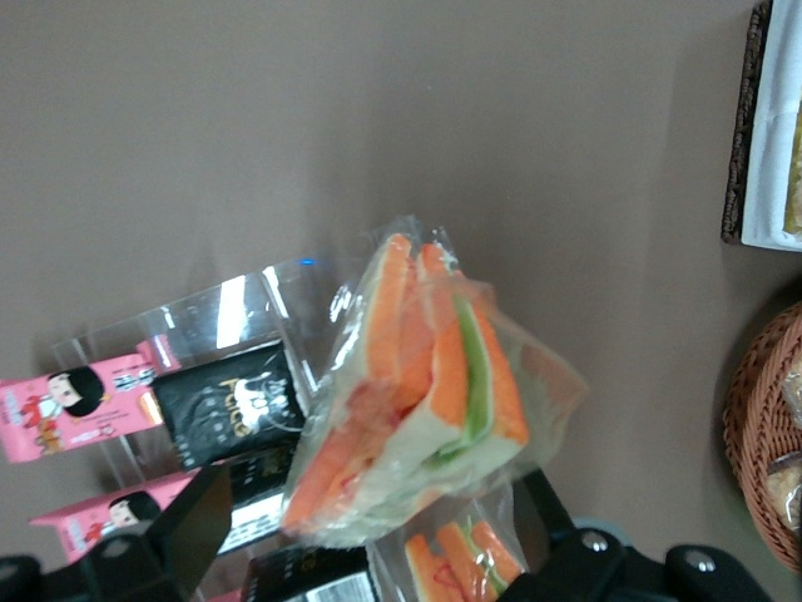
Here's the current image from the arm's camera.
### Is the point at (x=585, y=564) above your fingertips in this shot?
No.

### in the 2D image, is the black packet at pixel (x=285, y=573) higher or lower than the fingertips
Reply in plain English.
In the 2D image, the black packet at pixel (x=285, y=573) appears lower than the fingertips.

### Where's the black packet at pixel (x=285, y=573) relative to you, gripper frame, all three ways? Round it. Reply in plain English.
6 cm to the left, 11 cm down and 9 cm forward in the gripper frame.

